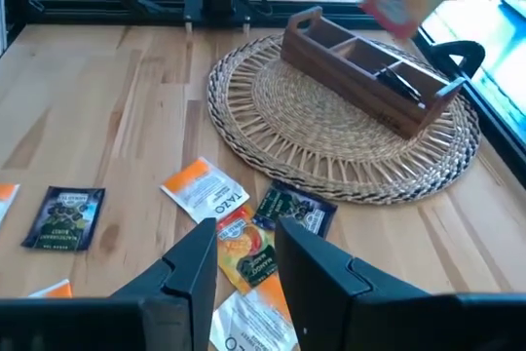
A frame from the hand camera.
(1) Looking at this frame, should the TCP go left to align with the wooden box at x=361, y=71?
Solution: No
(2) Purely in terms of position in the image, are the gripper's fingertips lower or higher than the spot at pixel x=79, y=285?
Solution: Higher
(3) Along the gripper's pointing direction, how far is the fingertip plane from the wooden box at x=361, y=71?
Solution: Approximately 13in
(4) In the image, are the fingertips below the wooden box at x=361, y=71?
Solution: Yes
